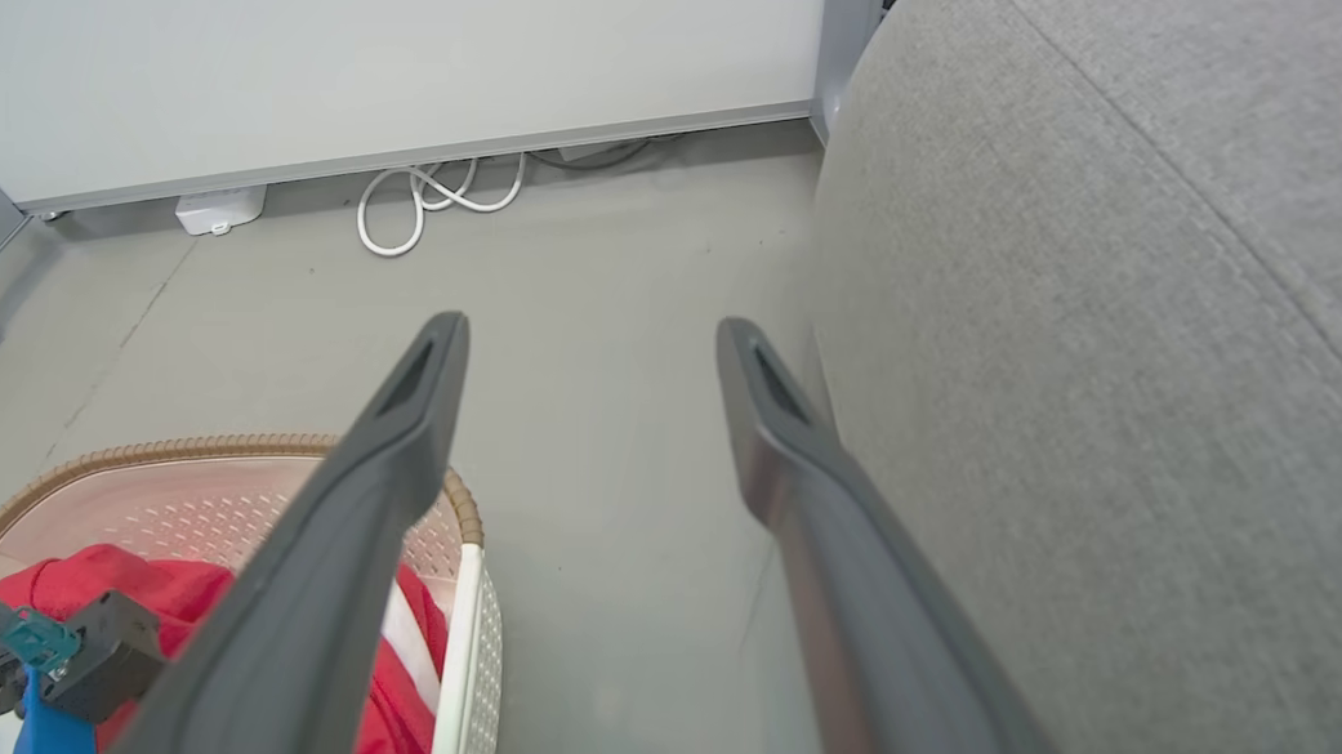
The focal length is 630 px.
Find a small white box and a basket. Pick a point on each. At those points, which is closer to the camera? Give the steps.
Small white box: at (209, 212), depth ≈ 74.5 cm
Basket: at (181, 498), depth ≈ 37.5 cm
Compare the depths: 37.5 < 74.5
Closer to the camera: basket
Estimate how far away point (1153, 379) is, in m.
0.14
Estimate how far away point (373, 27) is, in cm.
57.7
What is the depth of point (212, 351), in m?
0.62
